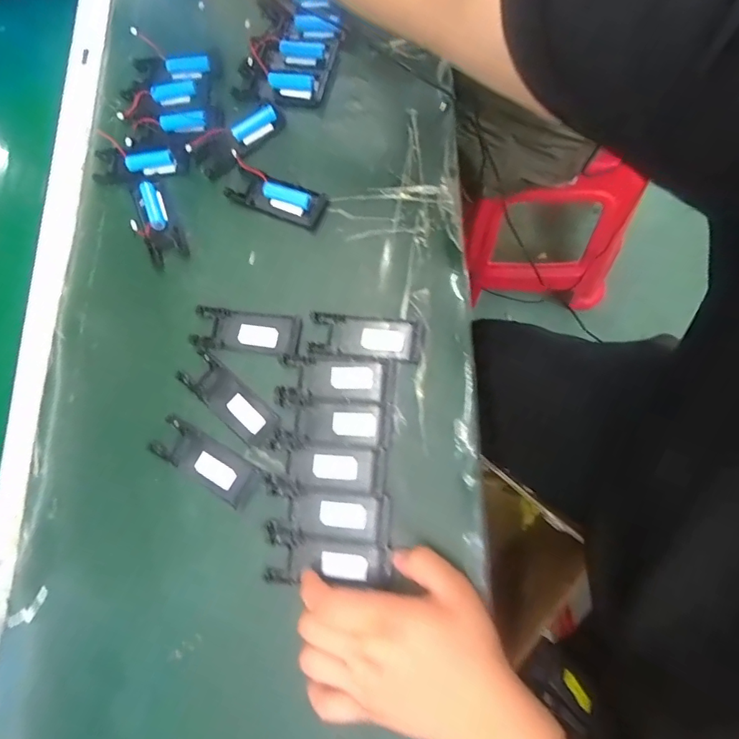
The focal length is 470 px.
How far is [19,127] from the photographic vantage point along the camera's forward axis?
2.047 ft

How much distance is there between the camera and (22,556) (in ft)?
1.337

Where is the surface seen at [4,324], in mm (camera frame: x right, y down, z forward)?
(-501, -61, 647)

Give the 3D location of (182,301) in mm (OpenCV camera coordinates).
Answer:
(-183, -66, 463)

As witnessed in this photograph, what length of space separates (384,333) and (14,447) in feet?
1.233

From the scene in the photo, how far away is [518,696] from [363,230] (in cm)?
39.7

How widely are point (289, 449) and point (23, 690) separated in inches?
11.17

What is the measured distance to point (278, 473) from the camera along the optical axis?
409mm

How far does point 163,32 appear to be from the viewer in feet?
1.906

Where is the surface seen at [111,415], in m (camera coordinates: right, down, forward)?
(-0.240, 0.043, 0.438)

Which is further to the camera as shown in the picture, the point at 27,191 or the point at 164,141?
the point at 27,191

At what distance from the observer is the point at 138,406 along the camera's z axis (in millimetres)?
437

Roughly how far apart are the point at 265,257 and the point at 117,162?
210 mm

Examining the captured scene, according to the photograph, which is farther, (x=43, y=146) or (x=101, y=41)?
(x=43, y=146)

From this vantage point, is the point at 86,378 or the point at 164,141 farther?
the point at 164,141

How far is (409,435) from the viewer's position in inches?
15.93

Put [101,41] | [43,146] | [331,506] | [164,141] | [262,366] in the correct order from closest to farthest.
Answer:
[331,506]
[262,366]
[164,141]
[101,41]
[43,146]

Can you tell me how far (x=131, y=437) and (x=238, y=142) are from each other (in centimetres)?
32.0

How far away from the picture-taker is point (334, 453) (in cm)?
40.9

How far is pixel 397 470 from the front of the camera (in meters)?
0.397

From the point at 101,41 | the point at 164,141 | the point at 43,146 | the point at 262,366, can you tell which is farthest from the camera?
the point at 43,146

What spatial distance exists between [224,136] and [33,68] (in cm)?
34.0

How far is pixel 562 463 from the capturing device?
1.822 feet
